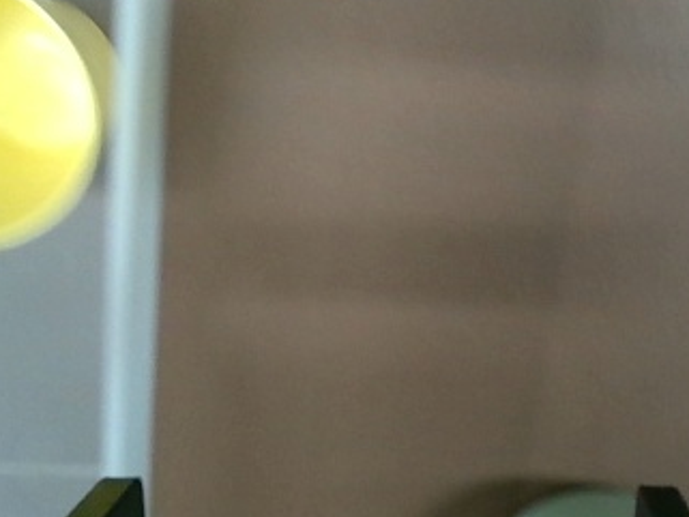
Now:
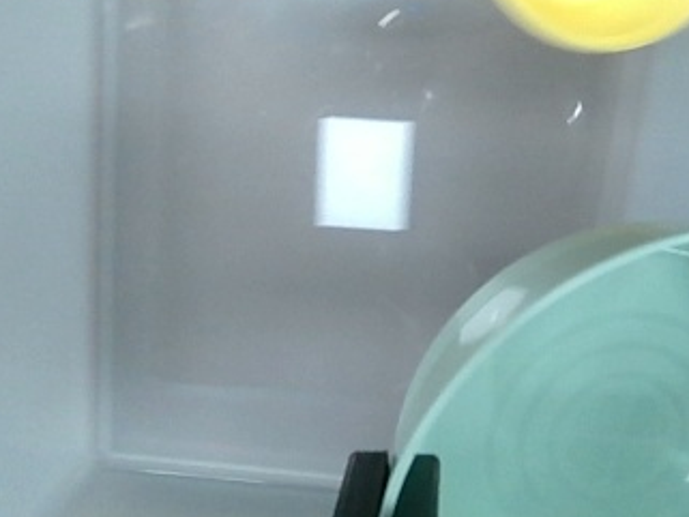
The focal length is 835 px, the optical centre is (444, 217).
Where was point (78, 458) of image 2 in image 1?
out of view
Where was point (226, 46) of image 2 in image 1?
out of view
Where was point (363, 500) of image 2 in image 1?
on the gripper
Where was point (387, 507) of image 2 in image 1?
on the gripper
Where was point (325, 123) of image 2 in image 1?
out of view
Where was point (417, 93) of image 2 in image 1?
out of view
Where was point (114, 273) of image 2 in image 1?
out of view
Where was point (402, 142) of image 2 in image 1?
out of view
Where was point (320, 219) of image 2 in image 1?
out of view
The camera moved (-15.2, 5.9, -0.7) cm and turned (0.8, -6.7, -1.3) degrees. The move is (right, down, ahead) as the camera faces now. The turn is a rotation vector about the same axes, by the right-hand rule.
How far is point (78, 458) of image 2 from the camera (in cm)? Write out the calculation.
In image 1: out of view, so can't triangulate
Depth ≈ 35.9 cm
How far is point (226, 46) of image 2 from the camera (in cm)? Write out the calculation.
In image 1: out of view, so can't triangulate
Depth ≈ 32.7 cm
